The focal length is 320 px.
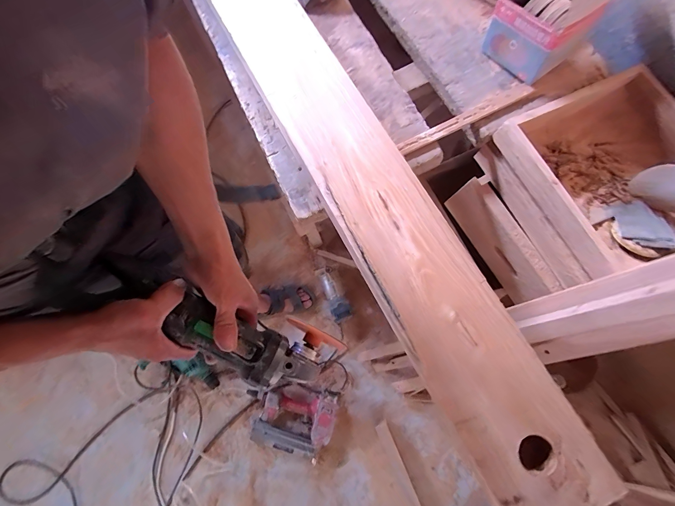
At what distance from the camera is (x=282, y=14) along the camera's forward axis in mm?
597

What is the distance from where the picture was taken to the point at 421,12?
0.701m

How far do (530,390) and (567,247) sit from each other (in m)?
0.296

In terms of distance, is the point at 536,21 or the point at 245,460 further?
the point at 245,460

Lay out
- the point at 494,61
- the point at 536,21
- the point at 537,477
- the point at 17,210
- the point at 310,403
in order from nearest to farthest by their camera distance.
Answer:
the point at 17,210
the point at 537,477
the point at 536,21
the point at 494,61
the point at 310,403

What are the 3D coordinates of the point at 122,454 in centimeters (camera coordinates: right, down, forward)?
(-76.1, 71.5, 112.7)

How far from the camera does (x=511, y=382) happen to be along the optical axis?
1.333 feet

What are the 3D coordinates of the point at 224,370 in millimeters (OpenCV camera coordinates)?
(-410, 430, 1159)

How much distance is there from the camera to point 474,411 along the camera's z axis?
398mm

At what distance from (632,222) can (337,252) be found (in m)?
0.853

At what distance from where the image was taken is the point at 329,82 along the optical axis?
1.784 feet

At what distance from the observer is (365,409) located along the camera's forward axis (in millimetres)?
1099

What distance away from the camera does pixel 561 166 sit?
2.158ft

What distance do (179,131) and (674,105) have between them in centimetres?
92.2

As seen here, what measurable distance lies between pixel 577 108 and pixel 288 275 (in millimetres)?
976

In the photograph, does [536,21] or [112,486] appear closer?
[536,21]

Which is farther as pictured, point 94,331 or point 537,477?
point 537,477

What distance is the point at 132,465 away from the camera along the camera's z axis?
1116 mm

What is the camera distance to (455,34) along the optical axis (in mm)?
683

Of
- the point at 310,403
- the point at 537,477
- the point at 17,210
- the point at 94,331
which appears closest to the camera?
the point at 17,210

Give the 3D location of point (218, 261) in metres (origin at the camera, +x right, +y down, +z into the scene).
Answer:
(-0.142, 0.010, 0.377)

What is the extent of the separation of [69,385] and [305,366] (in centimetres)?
121.7

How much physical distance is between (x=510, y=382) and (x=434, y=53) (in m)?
0.644
